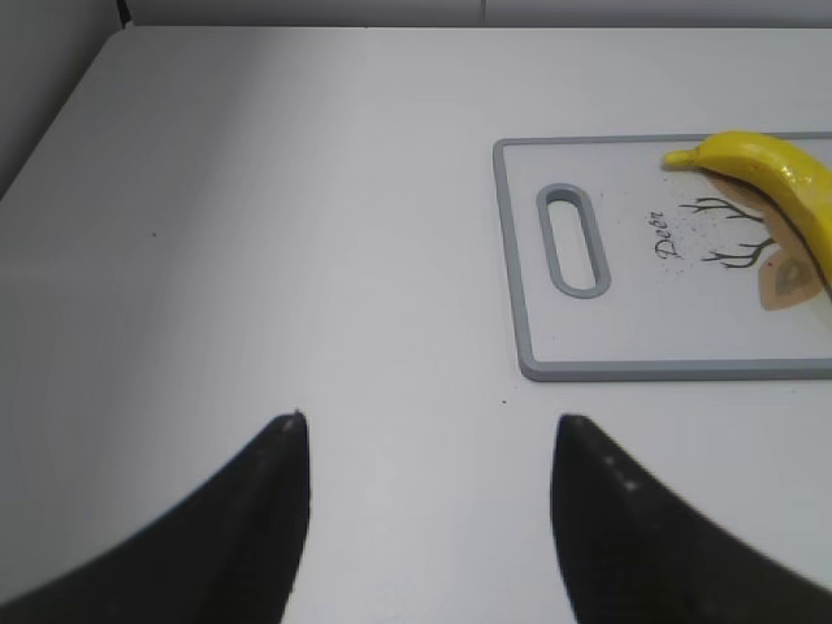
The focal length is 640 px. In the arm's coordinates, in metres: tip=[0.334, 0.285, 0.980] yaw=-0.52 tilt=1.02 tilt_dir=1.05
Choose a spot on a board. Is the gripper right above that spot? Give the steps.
Board: pixel (624, 359)
Going straight down, the gripper lands: below the image
Gap right in the image ≈ 0.122 m
Gap up in the image ≈ 0.162 m
Image right, in the arm's axes = (cos(yaw), sin(yaw)) = (cos(-0.52), sin(-0.52)) = (0.868, -0.497)
Image up, in the arm's axes = (-sin(yaw), cos(yaw)) = (0.497, 0.868)
Move = gap right * image right + gap up * image up = 0.122 * (0.868, -0.497) + 0.162 * (0.497, 0.868) = (0.186, 0.080) m
New position = tip + move = (0.334, 0.285) + (0.186, 0.080) = (0.520, 0.365) m
Distance to move = sqrt(0.186^2 + 0.080^2) = 0.202 m
Lined up (within 0.02 m)? 0.202 >= 0.02, so no
